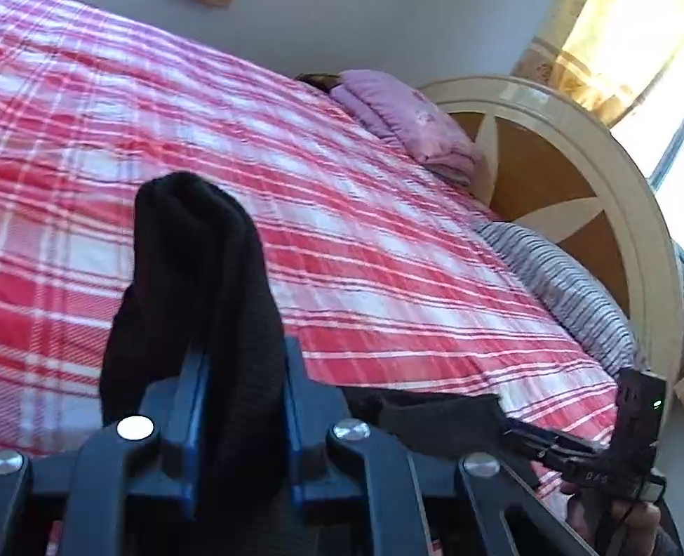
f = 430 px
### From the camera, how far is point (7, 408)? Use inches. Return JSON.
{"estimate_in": 7.3}

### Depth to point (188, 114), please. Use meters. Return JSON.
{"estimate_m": 0.678}

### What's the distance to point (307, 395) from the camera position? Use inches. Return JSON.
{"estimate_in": 3.8}

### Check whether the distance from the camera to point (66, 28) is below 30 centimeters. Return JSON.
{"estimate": false}

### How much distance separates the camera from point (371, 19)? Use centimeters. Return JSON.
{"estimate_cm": 226.2}

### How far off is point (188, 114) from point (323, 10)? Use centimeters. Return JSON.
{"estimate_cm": 188.6}

